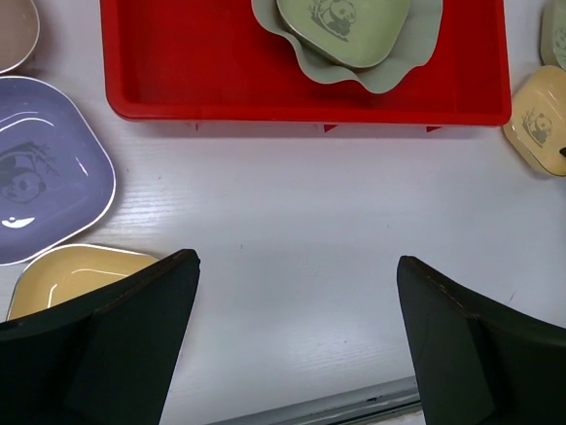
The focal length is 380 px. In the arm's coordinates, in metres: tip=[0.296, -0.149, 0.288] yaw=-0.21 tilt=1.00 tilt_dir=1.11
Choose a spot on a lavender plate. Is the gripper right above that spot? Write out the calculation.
Lavender plate: at (56, 172)
Going straight down, the gripper lands at: (211, 248)
Offset right in the image ≈ -0.144 m
Offset up in the image ≈ 0.071 m
Image right, in the arm's axes = (cos(yaw), sin(yaw)) = (cos(-0.21), sin(-0.21)) = (0.978, -0.208)
Image up, in the arm's axes = (-sin(yaw), cos(yaw)) = (0.208, 0.978)
Move = offset right × image right + offset up × image up = -0.144 × (0.978, -0.208) + 0.071 × (0.208, 0.978) = (-0.126, 0.099) m
New position = tip + move = (0.296, -0.149) + (-0.126, 0.099) = (0.170, -0.050) m
Length of the move = √((-0.126)² + 0.099²) = 0.160 m
Lined up (within 0.02 m)? 0.160 ≥ 0.02, so no
